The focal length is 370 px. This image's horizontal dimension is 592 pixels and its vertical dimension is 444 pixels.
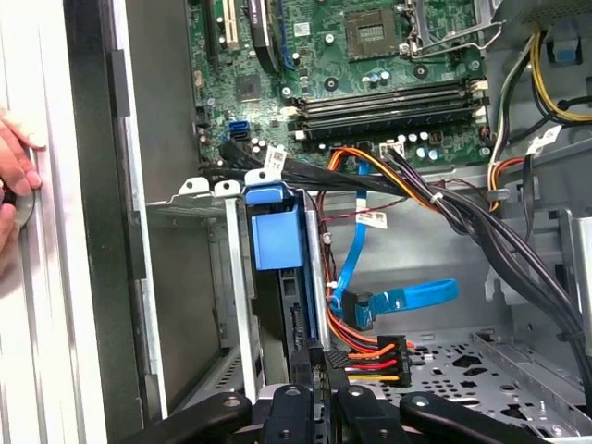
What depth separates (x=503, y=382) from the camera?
23.1 cm

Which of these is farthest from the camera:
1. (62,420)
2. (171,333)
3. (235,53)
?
(62,420)

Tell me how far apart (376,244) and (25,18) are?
0.41 meters

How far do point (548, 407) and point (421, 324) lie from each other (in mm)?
131

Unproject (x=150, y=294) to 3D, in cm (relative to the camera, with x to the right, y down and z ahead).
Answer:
(-6.7, 3.2, 17.0)

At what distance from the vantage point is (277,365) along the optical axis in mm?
180

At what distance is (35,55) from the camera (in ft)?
1.18

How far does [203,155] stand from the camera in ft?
1.05

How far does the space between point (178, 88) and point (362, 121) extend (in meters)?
0.15

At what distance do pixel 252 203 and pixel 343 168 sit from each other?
0.16 meters

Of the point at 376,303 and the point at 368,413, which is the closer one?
the point at 368,413

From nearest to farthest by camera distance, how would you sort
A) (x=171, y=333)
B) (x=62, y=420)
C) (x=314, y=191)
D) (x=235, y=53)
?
(x=171, y=333)
(x=314, y=191)
(x=235, y=53)
(x=62, y=420)

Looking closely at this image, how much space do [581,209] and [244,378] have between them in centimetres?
20.6

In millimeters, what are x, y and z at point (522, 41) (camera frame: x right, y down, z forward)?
(188, -152, 299)

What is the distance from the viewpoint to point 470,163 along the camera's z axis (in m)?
0.31

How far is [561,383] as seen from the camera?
214 millimetres

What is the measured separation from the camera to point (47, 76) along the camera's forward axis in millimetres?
360

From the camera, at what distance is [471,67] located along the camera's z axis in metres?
0.30

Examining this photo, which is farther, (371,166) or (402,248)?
(402,248)

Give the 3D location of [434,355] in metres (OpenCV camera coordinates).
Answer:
(0.111, 0.102, 0.289)

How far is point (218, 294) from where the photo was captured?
33.4cm

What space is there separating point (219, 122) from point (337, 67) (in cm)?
11.2

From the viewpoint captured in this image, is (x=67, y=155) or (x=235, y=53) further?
(x=67, y=155)
